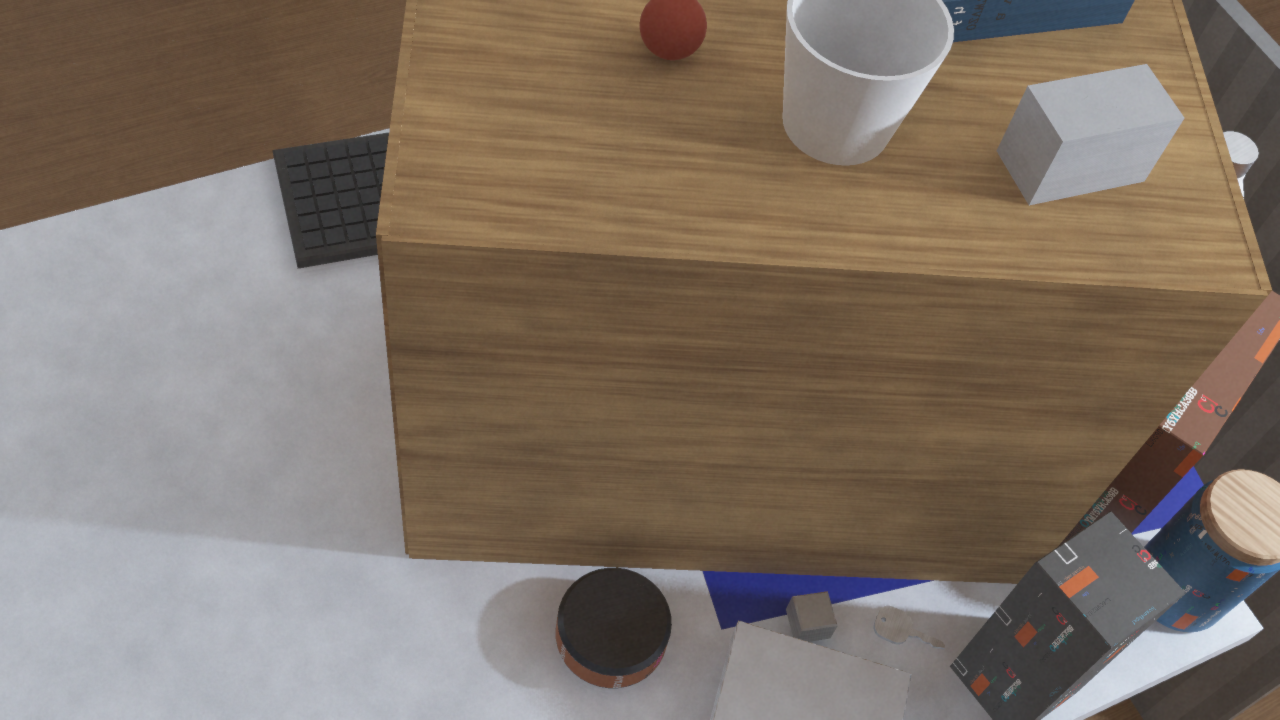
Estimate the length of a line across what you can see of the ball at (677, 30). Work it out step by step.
Actual size: about 3.8 cm
Edge pixels: (640, 30), (706, 30)
Size in the image = 706 - 640 = 66 px
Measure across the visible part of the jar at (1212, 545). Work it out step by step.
Actual size: about 7.8 cm
Edge pixels: (1181, 508), (1251, 592)
Size in the image = sqrt((1251 - 1181)^2 + (592 - 508)^2) = 109 px
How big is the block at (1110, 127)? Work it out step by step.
Actual size: about 10.0 cm
Edge pixels: (997, 151), (1180, 113)
Size in the image = sqrt((1180 - 997)^2 + (151 - 113)^2) = 187 px
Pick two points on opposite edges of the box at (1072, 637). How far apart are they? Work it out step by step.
Actual size: about 7.6 cm
Edge pixels: (1020, 580), (1101, 669)
Size in the image = sqrt((1101 - 1020)^2 + (669 - 580)^2) = 120 px
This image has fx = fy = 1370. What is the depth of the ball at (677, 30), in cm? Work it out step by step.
Distance = focal length * actual size / size in the image = 1370 * 3.8 / 66 = 78.9 cm
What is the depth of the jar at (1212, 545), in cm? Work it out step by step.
Distance = focal length * actual size / size in the image = 1370 * 7.8 / 109 = 98.0 cm
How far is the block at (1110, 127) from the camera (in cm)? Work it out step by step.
Distance = focal length * actual size / size in the image = 1370 * 10.0 / 187 = 73.3 cm
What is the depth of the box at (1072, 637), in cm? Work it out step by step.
Distance = focal length * actual size / size in the image = 1370 * 7.6 / 120 = 86.8 cm
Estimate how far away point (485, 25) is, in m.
0.818
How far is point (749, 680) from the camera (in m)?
0.994
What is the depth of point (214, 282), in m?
1.176
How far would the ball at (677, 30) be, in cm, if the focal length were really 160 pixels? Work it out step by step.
Distance = focal length * actual size / size in the image = 160 * 3.8 / 66 = 9.2 cm
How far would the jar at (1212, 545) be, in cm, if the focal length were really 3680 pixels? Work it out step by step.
Distance = focal length * actual size / size in the image = 3680 * 7.8 / 109 = 263.3 cm
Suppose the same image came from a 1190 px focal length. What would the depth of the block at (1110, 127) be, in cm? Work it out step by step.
Distance = focal length * actual size / size in the image = 1190 * 10.0 / 187 = 63.6 cm
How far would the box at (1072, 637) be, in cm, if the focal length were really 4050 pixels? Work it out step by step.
Distance = focal length * actual size / size in the image = 4050 * 7.6 / 120 = 256.5 cm
